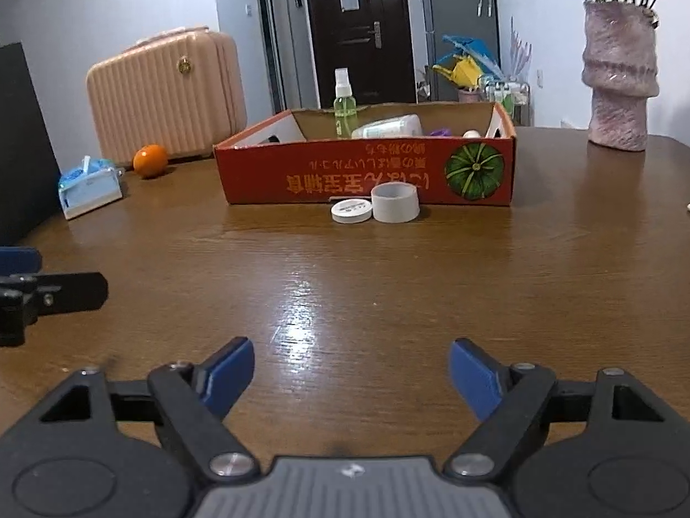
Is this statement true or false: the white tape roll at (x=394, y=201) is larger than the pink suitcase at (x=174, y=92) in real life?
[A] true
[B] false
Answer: B
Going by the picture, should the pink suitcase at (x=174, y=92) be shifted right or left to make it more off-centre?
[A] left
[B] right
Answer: A
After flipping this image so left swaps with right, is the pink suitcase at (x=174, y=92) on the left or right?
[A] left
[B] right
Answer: B
